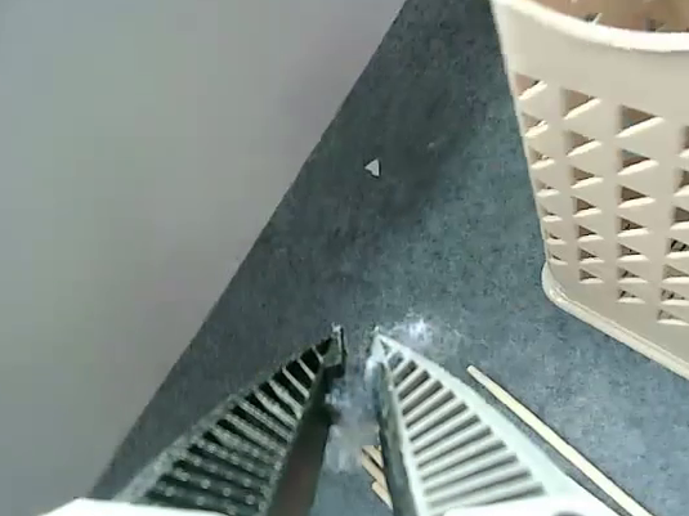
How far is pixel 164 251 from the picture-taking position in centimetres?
48.5

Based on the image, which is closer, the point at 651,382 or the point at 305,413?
the point at 305,413

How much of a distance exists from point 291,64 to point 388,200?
150 millimetres

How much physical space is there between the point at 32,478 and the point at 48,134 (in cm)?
32.8

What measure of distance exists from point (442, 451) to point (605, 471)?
0.23 m

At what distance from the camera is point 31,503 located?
553 millimetres

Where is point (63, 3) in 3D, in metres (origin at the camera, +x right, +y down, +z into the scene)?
(-0.172, -0.156, 0.362)

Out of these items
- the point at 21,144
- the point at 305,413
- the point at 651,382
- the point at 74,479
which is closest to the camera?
the point at 305,413

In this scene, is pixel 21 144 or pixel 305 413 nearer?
pixel 305 413

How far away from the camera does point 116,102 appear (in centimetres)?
40.7

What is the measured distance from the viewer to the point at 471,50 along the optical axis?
38.2 cm

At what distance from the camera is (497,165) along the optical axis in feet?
1.16

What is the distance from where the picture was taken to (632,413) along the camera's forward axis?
28.2 cm

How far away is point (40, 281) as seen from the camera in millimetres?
443

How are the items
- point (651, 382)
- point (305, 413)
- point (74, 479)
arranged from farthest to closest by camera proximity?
point (74, 479), point (651, 382), point (305, 413)

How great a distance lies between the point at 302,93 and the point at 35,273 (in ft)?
0.81

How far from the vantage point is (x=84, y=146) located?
0.41 metres

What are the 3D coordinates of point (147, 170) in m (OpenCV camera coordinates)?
(-0.148, -0.066, 0.442)

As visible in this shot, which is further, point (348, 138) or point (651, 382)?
point (348, 138)

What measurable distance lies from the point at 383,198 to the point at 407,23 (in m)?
0.13

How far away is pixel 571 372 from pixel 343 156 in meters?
0.21

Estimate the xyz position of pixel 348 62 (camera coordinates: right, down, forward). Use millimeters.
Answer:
(3, -163, 487)

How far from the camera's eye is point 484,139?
14.25 inches
